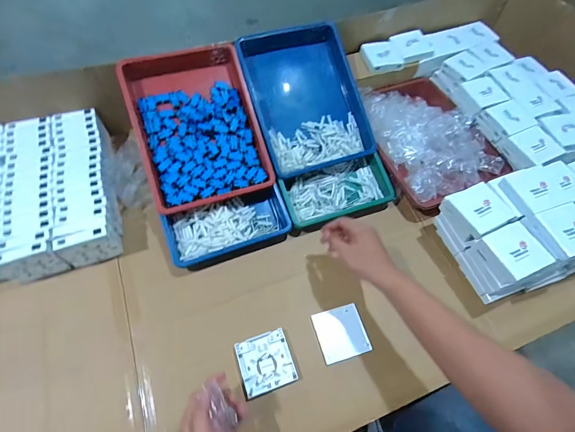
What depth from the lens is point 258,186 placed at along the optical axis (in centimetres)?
66.7

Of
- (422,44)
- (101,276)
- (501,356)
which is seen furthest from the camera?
(422,44)

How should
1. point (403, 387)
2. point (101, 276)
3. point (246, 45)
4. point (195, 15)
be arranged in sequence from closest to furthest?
1. point (403, 387)
2. point (101, 276)
3. point (246, 45)
4. point (195, 15)

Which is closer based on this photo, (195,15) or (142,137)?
(142,137)

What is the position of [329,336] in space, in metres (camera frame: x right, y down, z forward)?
(0.074, 0.212, 0.577)

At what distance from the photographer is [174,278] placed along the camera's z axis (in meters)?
0.619

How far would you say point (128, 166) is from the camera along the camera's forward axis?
2.179 ft

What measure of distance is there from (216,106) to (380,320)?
52.7cm

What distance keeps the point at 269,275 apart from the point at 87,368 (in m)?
0.339

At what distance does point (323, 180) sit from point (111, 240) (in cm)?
43.3

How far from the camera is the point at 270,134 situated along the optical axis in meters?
0.698

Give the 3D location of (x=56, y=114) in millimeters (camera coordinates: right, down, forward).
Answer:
(-486, -213, 687)

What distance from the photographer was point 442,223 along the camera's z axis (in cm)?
65.6

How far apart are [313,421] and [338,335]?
0.454 ft

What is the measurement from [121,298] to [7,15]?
2.263 meters

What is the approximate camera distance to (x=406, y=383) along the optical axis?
21.90 inches

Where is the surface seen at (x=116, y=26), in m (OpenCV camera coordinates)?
(-1.106, -1.225, 2.110)

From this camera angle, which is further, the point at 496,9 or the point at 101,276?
the point at 496,9

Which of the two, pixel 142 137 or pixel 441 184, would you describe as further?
pixel 441 184

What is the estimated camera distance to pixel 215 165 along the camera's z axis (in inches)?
25.98

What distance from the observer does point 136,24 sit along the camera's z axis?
211.7cm

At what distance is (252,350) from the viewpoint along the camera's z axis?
0.558m

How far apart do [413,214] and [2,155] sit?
2.748 ft
